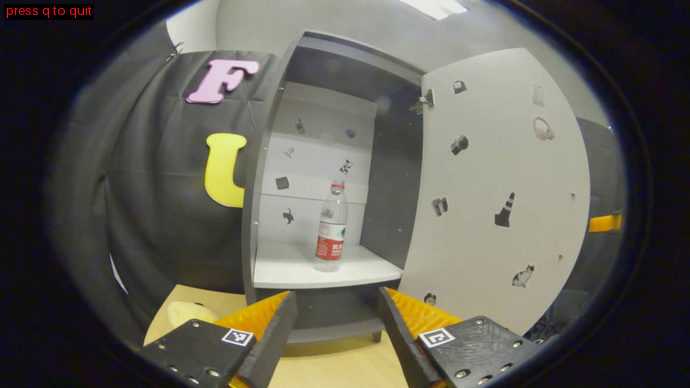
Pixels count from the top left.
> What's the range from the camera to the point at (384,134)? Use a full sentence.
In camera coordinates, the point at (384,134) has a depth of 61.2cm.
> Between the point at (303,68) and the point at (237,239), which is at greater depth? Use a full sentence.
Of the point at (303,68) and the point at (237,239), the one farther from the camera is the point at (237,239).
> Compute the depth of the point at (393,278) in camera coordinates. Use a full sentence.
The distance from the camera to the point at (393,278) is 41.5cm.
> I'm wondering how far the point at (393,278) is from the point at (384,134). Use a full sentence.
The Euclidean distance from the point at (384,134) to the point at (393,278) measures 50.3cm.
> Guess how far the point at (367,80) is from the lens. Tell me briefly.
The point at (367,80) is at a depth of 47.8cm.
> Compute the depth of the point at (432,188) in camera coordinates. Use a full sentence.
Along the camera's viewing axis, the point at (432,188) is 38.9cm out.
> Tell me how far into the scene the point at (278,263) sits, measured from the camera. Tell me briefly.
The point at (278,263) lies at roughly 41.3cm from the camera.
